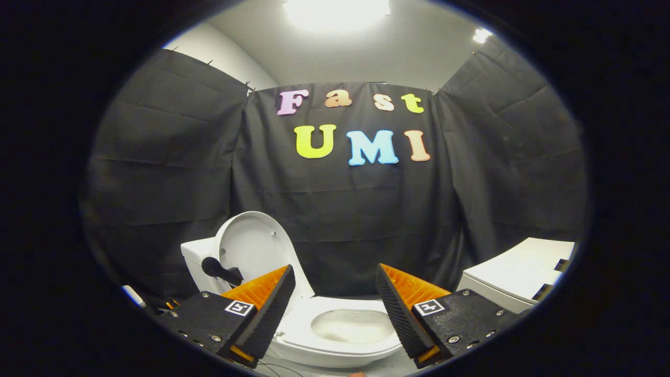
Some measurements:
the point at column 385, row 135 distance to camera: 1299 millimeters
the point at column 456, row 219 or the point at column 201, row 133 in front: The point at column 201, row 133
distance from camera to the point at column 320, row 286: 1123 millimeters
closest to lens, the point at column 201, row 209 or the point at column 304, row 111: The point at column 201, row 209
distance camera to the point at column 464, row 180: 1003 millimeters
